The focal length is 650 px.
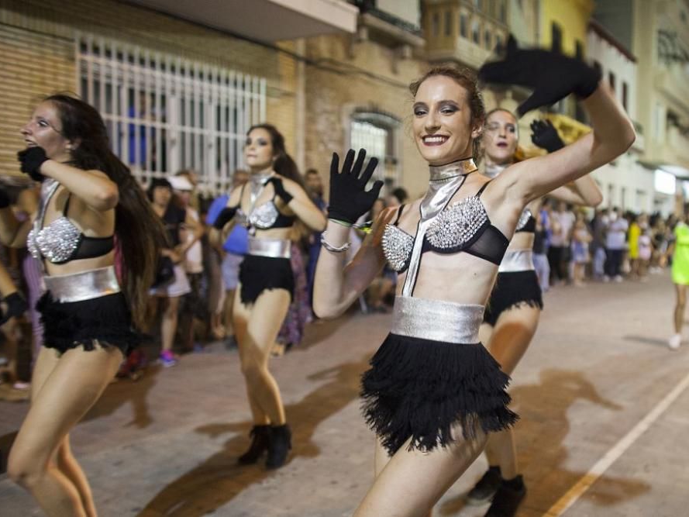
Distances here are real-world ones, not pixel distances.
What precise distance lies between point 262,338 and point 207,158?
695 cm

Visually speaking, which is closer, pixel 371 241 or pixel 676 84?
pixel 371 241

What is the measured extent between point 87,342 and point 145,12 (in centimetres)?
780

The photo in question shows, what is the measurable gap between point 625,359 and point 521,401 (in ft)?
8.25

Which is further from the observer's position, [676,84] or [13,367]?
[676,84]

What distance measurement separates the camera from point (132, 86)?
30.3 feet

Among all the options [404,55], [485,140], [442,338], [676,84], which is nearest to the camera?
[442,338]

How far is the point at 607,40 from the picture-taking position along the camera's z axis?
1112 inches

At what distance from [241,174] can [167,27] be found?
2.76 m

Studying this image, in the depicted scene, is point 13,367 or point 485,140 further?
point 13,367

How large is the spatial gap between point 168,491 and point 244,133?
8104 millimetres

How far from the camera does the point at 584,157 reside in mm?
1893

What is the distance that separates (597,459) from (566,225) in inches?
489

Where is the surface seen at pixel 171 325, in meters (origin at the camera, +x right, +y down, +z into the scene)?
(-1.89, 0.74, 7.07)

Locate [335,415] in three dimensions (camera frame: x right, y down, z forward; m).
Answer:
(-0.07, 1.26, 5.18)

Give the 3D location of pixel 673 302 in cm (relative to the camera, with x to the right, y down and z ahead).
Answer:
(660, 89, 1301)

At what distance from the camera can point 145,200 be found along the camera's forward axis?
325 cm

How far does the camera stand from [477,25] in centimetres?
1708

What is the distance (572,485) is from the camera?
3.78 metres

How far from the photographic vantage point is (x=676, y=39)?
35.2 metres

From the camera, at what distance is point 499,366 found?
85.6 inches

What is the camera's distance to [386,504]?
1863 millimetres

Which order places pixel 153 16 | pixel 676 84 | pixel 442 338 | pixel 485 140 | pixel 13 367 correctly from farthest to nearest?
1. pixel 676 84
2. pixel 153 16
3. pixel 13 367
4. pixel 485 140
5. pixel 442 338
